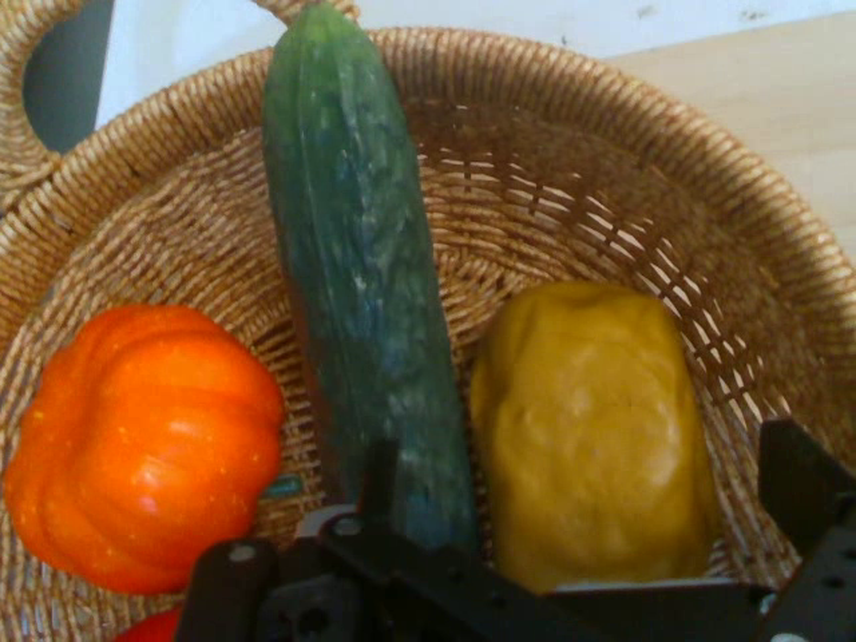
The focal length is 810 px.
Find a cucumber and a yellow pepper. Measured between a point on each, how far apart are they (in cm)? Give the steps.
Cucumber: at (368, 288), depth ≈ 18.5 cm
Yellow pepper: at (589, 428), depth ≈ 19.2 cm
Offset in the image plane ≈ 6.1 cm
Depth offset = 19.2 - 18.5 = 0.7 cm
Distance = √(offset in the image plane² + depth offset²) = √(6.1² + 0.7²) = 6.1 cm
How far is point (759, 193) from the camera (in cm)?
17.8
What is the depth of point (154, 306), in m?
0.23
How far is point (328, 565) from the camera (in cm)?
12.3
